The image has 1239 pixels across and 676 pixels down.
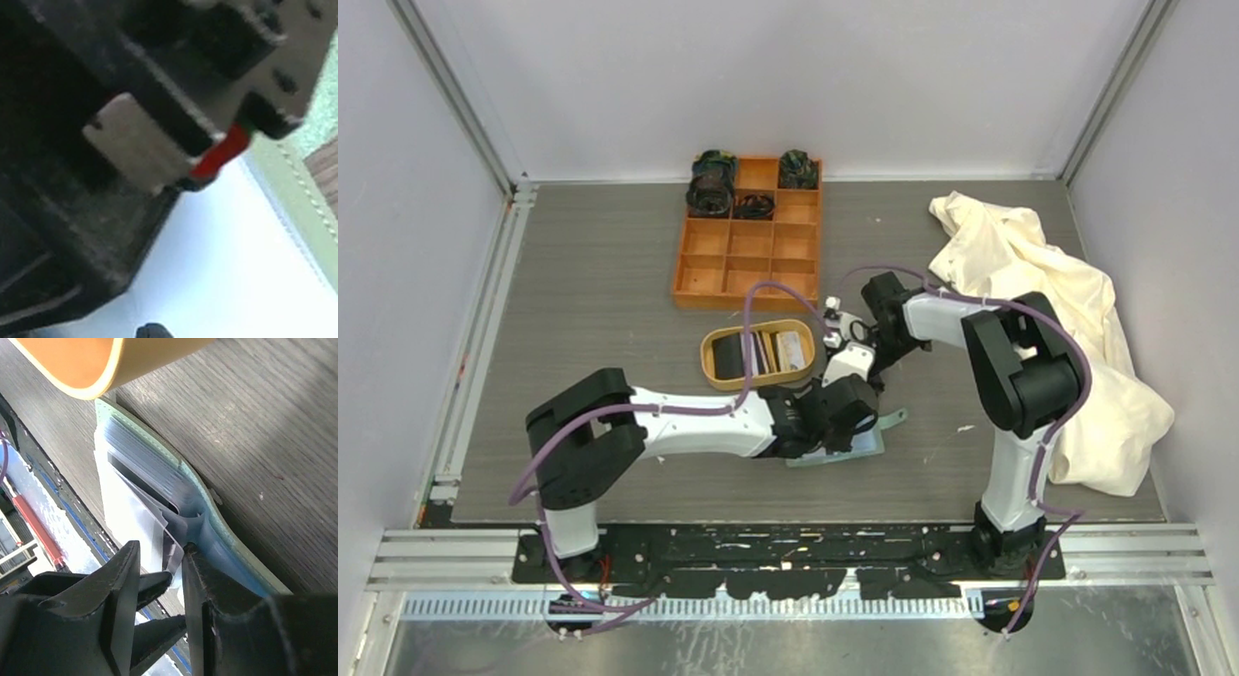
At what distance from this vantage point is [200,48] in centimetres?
6.3

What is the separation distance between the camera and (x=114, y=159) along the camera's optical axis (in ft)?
0.210

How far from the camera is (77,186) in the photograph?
71 mm

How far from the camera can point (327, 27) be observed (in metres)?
0.090

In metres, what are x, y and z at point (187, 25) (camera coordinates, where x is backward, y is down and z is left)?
(-0.059, -0.011, -0.001)

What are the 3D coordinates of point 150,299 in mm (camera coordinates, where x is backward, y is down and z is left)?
(-158, 29, 4)

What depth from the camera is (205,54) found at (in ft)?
0.208

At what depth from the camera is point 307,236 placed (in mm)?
168

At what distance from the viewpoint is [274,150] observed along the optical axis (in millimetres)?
164

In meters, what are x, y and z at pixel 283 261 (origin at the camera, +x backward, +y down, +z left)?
(-0.164, 0.021, -0.026)

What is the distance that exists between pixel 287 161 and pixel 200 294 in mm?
36

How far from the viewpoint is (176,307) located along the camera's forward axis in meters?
0.159

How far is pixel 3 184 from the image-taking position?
68 millimetres

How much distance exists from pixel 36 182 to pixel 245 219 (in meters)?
0.098
